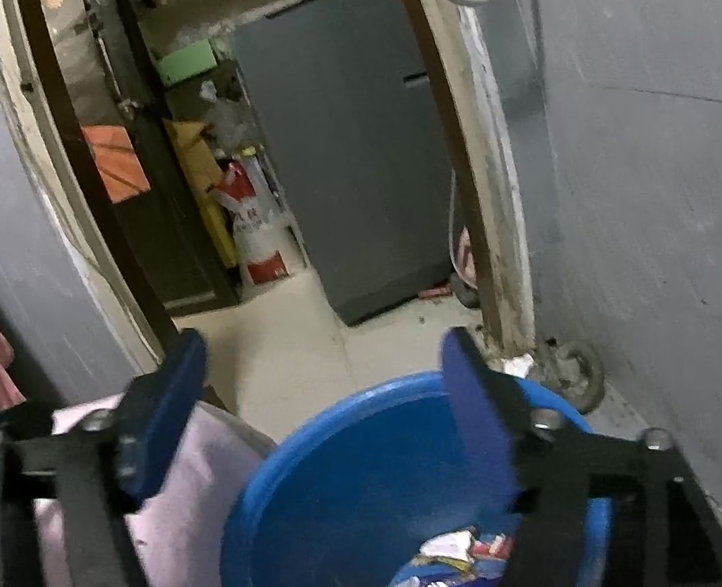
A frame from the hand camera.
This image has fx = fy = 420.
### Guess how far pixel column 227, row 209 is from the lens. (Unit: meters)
Around 1.51 m.

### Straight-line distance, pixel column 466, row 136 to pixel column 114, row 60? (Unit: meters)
Around 1.22 m.

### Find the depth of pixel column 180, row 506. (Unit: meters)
Around 0.22 m.

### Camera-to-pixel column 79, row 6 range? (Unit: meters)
Around 0.93 m.

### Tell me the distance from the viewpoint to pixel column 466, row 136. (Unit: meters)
Around 0.67 m.

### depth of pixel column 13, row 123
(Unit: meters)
Around 0.45 m.

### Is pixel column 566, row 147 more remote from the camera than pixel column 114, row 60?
No.

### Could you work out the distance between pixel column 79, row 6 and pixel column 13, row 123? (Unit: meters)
Around 0.96 m.

